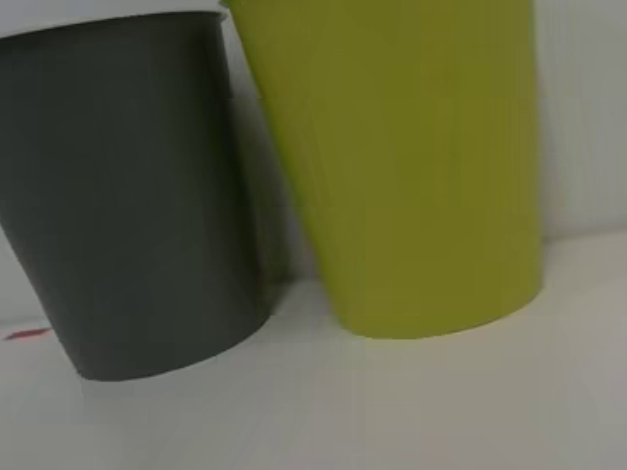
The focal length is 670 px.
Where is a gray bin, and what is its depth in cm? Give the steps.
Location: (121, 182)
Opposite edges: (89, 22), (147, 375)
Apparent size = √((147 − 89)² + (375 − 22)²) = 358 px
Real size ≈ 23.0 cm
Distance = focal length × real size / apparent size = 670 × 23.0 / 358 = 43.0 cm
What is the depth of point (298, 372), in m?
0.428
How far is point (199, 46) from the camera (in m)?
0.432
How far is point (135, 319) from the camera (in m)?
0.456
